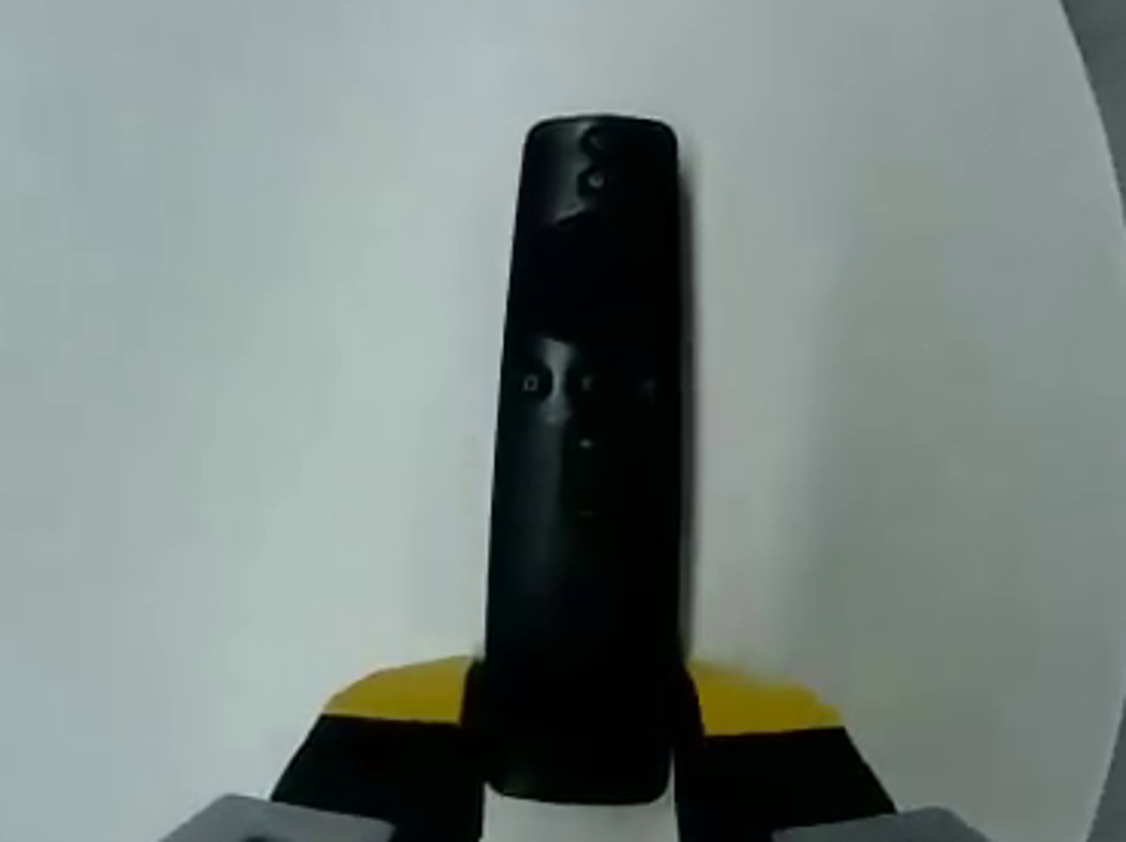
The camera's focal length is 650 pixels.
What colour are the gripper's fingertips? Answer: The fingertips are yellow at the ends.
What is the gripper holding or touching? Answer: A remote control
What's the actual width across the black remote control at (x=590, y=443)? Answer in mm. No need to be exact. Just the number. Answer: 36
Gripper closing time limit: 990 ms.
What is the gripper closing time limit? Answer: The gripper closing time limit is 990 ms.
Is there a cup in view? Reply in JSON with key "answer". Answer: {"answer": "no"}
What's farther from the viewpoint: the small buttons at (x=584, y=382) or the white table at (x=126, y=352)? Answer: white table
